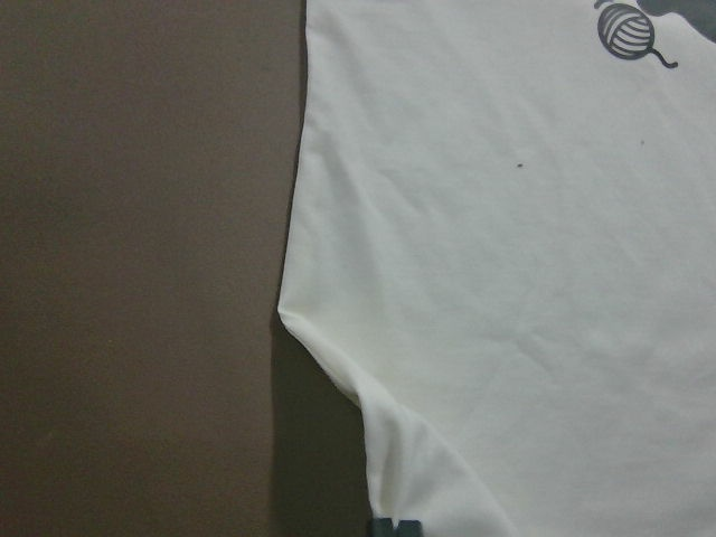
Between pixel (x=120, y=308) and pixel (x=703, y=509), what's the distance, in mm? 244 mm.
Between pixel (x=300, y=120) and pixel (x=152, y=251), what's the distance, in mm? 81 mm.
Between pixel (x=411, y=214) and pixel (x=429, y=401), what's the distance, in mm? 76 mm.
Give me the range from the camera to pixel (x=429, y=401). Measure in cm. 20.1 cm.
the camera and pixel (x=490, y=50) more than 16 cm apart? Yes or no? Yes.
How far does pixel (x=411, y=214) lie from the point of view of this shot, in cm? 21.8 cm.
